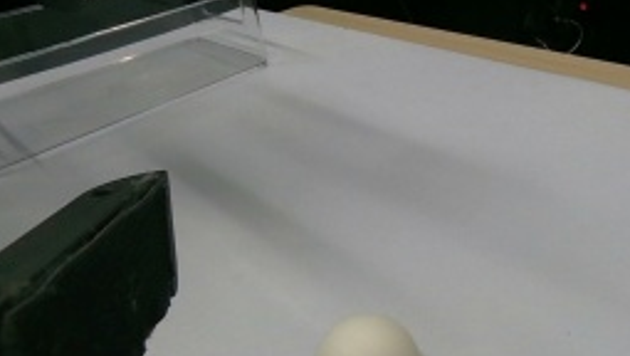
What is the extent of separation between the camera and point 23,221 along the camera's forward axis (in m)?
0.366

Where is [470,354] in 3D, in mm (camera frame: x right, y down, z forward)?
(65, 73, 220)

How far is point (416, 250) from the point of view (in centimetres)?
27.9

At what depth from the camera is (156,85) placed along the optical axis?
48.1 cm

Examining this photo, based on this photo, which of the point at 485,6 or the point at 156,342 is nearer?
the point at 156,342

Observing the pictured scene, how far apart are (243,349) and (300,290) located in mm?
40

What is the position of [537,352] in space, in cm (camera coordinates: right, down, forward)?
(9.1, 7.1, 21.4)

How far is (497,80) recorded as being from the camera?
43.4cm

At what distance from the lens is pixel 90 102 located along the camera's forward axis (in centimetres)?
44.6

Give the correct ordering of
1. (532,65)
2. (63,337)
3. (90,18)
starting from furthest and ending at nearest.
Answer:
(90,18) → (532,65) → (63,337)

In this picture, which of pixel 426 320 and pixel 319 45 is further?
pixel 319 45

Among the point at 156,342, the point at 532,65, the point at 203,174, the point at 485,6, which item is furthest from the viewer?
the point at 485,6

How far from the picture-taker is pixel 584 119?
0.359 meters

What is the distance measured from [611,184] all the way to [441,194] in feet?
0.326

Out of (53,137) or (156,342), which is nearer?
(156,342)

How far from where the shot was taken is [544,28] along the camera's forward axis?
1.595 metres

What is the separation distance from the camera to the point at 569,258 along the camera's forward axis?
0.832 feet

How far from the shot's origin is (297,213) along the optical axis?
0.325 metres

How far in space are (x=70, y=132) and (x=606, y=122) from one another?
40.7 centimetres

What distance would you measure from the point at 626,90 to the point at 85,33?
0.487m

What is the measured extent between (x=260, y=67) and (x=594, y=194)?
0.350 meters

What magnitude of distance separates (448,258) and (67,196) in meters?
0.261

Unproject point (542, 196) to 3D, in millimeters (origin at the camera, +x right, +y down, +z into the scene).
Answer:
(131, 11, 298)
